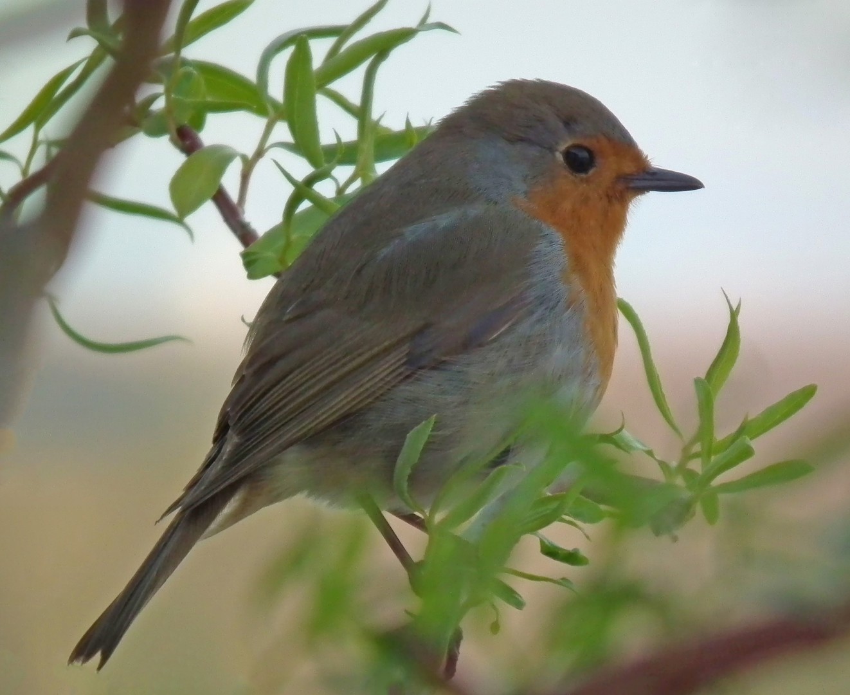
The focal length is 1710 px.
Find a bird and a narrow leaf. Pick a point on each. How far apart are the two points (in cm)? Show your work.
Bird: pixel (422, 322), depth ~ 30.9 cm
Narrow leaf: pixel (380, 147), depth ~ 26.8 cm
Offset across the image ~ 2.8 cm
Depth offset = 30.9 - 26.8 = 4.1 cm
Total distance = sqrt(offset across the image**2 + depth offset**2) = sqrt(2.8**2 + 4.1**2) = 5.0 cm
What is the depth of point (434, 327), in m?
0.309
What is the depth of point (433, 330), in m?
0.309
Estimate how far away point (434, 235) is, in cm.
31.8
